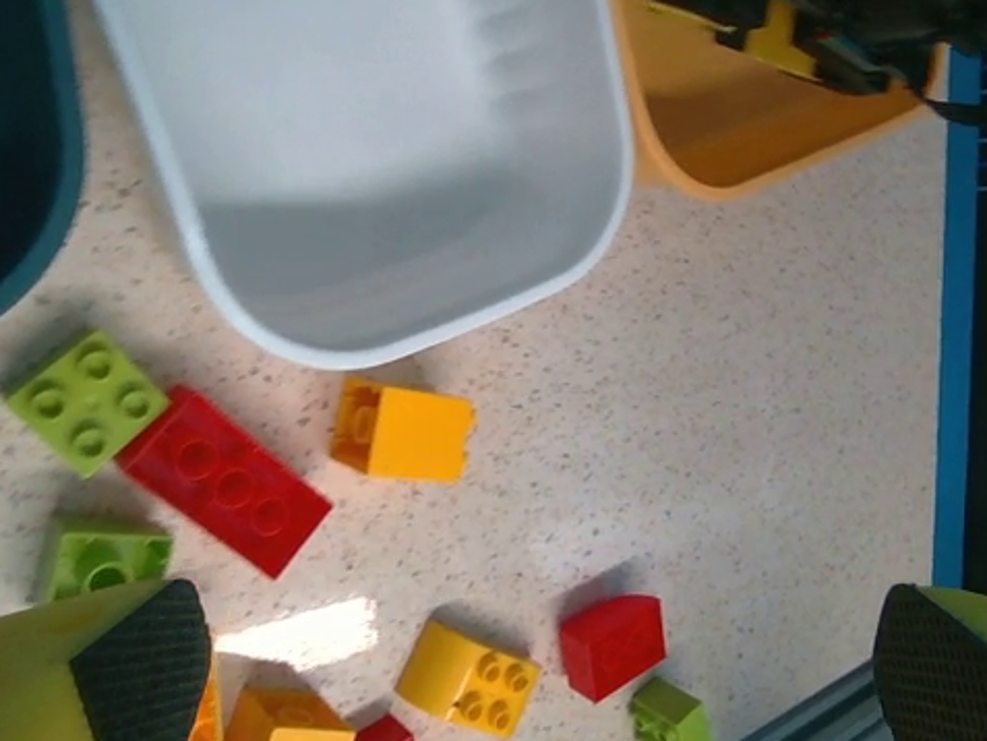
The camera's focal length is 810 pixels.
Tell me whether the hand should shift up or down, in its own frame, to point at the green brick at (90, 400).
Move down.
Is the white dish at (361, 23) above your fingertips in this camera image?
Yes.
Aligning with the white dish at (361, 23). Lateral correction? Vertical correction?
Slide 6.7 centimeters left and 3.9 centimeters up.
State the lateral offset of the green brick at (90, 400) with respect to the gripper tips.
It's 13.2 centimeters left.
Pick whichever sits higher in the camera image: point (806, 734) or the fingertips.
In the camera image, the fingertips appear higher than point (806, 734).
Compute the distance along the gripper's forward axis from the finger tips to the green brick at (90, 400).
12.8 centimeters forward.
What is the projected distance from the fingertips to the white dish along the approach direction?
Roughly 24.3 centimeters ahead of the tips.
